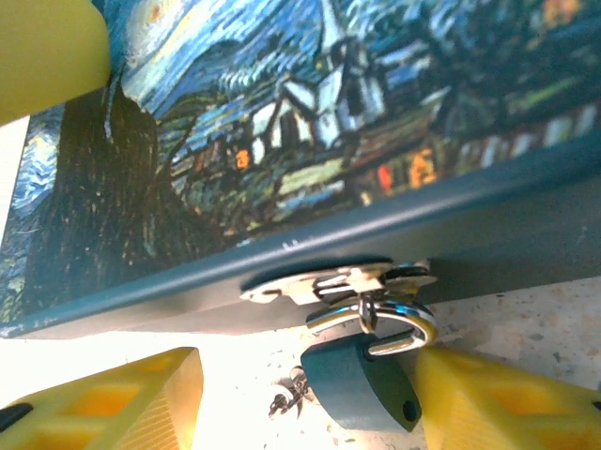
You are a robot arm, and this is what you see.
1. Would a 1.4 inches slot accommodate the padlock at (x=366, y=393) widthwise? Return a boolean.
true
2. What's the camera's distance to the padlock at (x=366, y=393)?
3.3 inches
